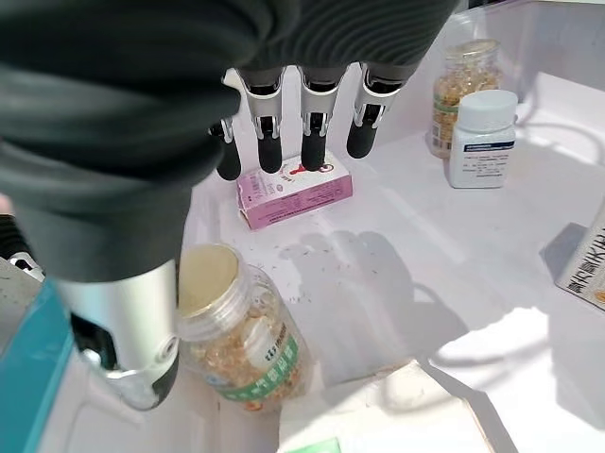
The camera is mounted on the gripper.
Operator: How far does the white bottle extend at its longest? Tell me briefly.
Robot: About 7.7 cm, I think.
Operator: If you measured straight from the white bottle to the pink box with a ruler, what would you get? Answer in a sentence.
Robot: They're about 15.7 cm apart.
Operator: So how far away from us is the white bottle in this picture? Tell me briefly.
Robot: Around 22.3 cm.
Operator: Along the viewing direction, how far away is the pink box? Answer in a sentence.
Robot: The camera is 26.8 cm from the pink box.
